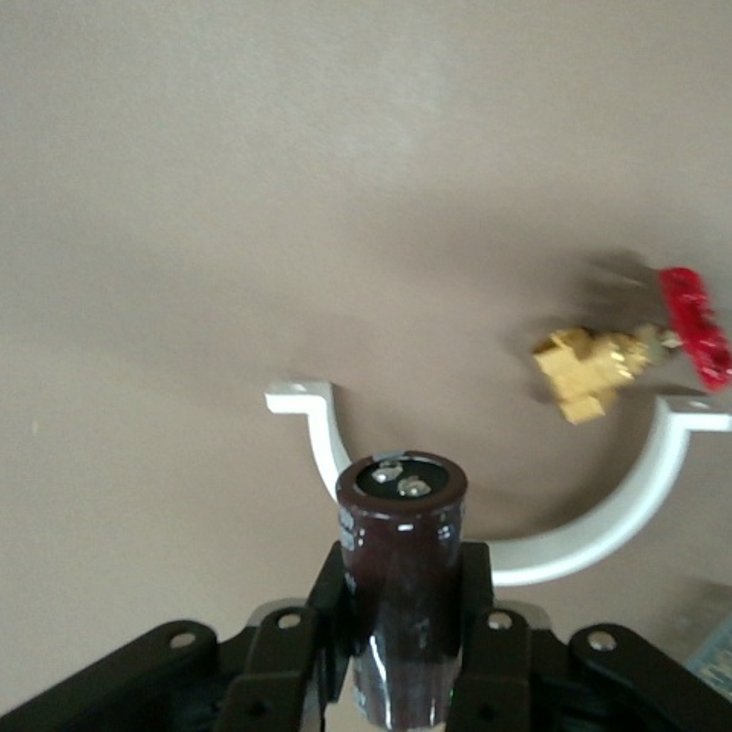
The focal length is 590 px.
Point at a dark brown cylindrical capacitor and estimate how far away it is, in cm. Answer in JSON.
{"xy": [398, 520], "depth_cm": 12.4}
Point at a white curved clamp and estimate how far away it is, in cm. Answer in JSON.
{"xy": [593, 534], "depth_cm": 27.1}
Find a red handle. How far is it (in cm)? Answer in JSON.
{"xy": [696, 325], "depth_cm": 21.3}
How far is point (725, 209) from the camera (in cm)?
24.1
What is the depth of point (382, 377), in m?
0.27
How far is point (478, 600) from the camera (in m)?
0.13
